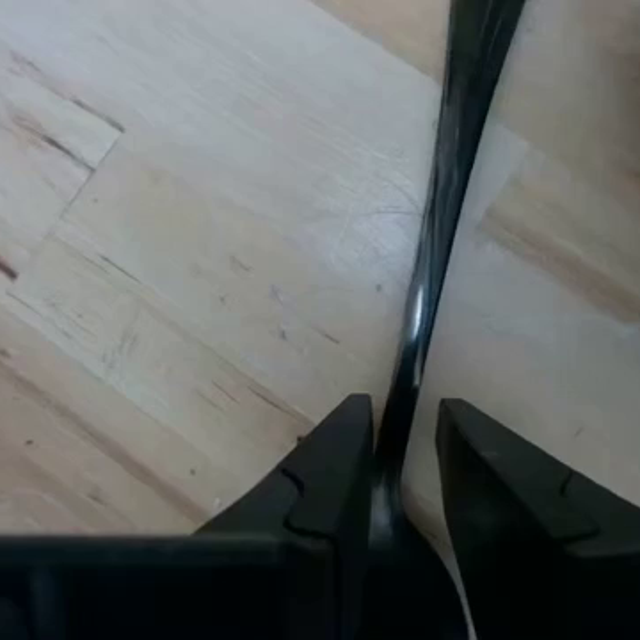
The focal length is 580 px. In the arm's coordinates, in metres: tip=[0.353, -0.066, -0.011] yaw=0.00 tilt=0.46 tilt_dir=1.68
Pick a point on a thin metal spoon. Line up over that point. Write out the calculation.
Thin metal spoon: pixel (411, 601)
Spot straight below the gripper: (410, 422)
Error right in the picture ≈ 0.000 m
Error up in the picture ≈ -0.033 m
Picture right, in the arm's axes = (cos(yaw), sin(yaw)) = (cos(0.00), sin(0.00)) = (1.000, 0.000)
Picture up, in the arm's axes = (-sin(yaw), cos(yaw)) = (0.000, 1.000)
Move = error right · picture right + error up · picture up = 0.000 · (1.000, 0.000) + (-0.033) · (0.000, 1.000) = (0.000, -0.033) m
Goal = tip + move = (0.353, -0.066) + (0.000, -0.033) = (0.353, -0.099) m
Distance to move = √(0.000² + (-0.033)²) = 0.033 m
Lined up to begin with (within 0.02 m)? 0.033 ≥ 0.02, so no
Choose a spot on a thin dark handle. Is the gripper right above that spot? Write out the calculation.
Thin dark handle: pixel (479, 32)
Spot straight below the gripper: (410, 422)
Error right in the picture ≈ 0.014 m
Error up in the picture ≈ 0.079 m
Picture right, in the arm's axes = (cos(yaw), sin(yaw)) = (cos(0.00), sin(0.00)) = (1.000, 0.000)
Picture up, in the arm's axes = (-sin(yaw), cos(yaw)) = (0.000, 1.000)
Move = error right · picture right + error up · picture up = 0.014 · (1.000, 0.000) + 0.079 · (0.000, 1.000) = (0.014, 0.079) m
Goal = tip + move = (0.353, -0.066) + (0.014, 0.079) = (0.367, 0.013) m
Distance to move = √(0.014² + 0.079²) = 0.080 m
Lined up (within 0.02 m)? 0.080 ≥ 0.02, so no
